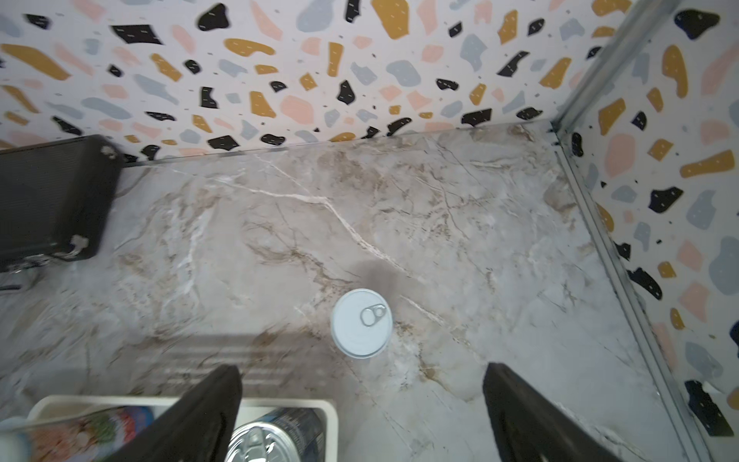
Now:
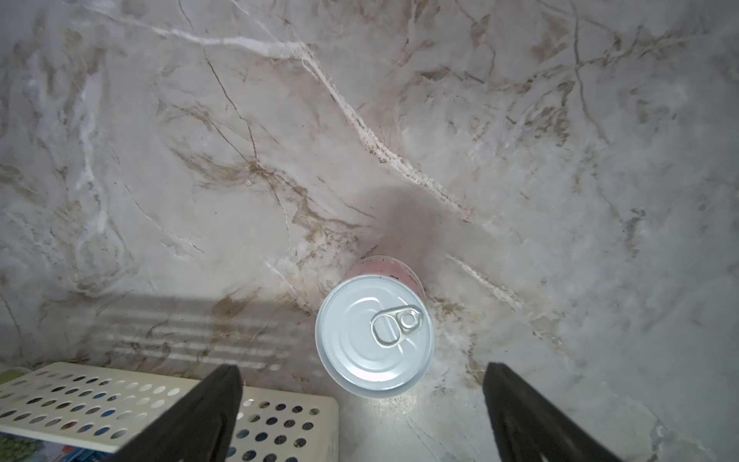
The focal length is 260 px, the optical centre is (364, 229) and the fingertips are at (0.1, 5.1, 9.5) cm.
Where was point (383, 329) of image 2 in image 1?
[366, 317]
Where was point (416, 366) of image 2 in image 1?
[383, 339]
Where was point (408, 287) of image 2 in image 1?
[379, 296]
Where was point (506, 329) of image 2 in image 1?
[438, 338]
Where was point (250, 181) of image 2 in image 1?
[290, 260]
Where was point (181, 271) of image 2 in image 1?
[236, 316]
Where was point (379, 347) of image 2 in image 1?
[365, 329]
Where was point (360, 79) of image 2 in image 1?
[352, 212]
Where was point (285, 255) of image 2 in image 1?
[307, 301]
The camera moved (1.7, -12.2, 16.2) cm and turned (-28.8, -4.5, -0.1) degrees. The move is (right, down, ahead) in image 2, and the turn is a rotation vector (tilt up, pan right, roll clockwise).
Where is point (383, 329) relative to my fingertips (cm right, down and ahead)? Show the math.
Match in image 1: (366, 317)
Lens distortion: small
With the camera's turn undone = (366, 317) rotated by (28.8, 4.5, 0.1) degrees = (386, 183)
Shift in y = 183 - 329 = -146 px
Pixels from centre = 183 - 229 = -46 px
Depth = (focal length · move down - pixels from centre · move ahead) / shift = (260 · (-12.2) - (-46) · 16.2) / (-146) = (-3172 - (-745.2)) / (-146) = -2426.8 / (-146) = 16.6 cm
Right of the camera ≈ 1.3 cm
Down from the camera ≈ 5.9 cm
From the fingertips = (right, down, depth) - fingertips = (1.3, 5.9, 16.6) - (0.1, 5.1, 9.5) = (1.2, 0.8, 7.1) cm
Between the fingers? no
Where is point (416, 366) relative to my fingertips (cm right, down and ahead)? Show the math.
Match in image 1: (383, 339)
Lens distortion: small
With the camera's turn undone = (383, 339) rotated by (28.8, 4.5, 0.1) degrees = (402, 203)
Shift in y = 203 - 366 = -163 px
Pixels from centre = 203 - 229 = -26 px
Depth = (focal length · move down - pixels from centre · move ahead) / shift = (260 · (-12.2) - (-26) · 16.2) / (-163) = (-3172 - (-421.2)) / (-163) = -2750.8 / (-163) = 16.9 cm
Right of the camera ≈ 3.4 cm
Down from the camera ≈ 8.3 cm
From the fingertips = (right, down, depth) - fingertips = (3.4, 8.3, 16.9) - (0.1, 5.1, 9.5) = (3.3, 3.2, 7.4) cm
Between the fingers? no
